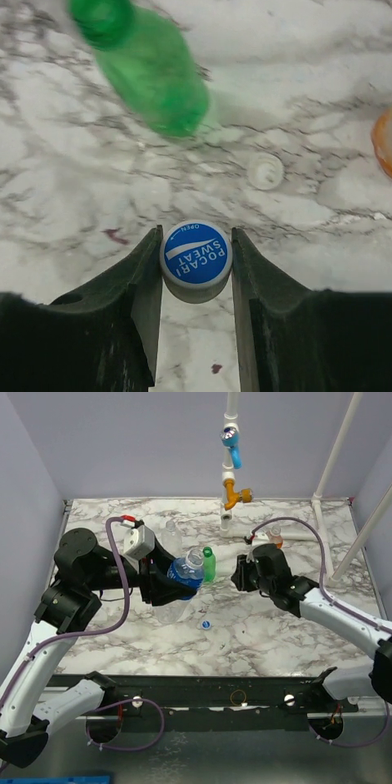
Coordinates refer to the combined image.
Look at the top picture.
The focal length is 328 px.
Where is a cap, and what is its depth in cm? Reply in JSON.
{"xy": [196, 254], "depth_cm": 12.4}
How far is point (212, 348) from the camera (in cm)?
28.0
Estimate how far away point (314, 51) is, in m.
0.289
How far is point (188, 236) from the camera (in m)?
0.126
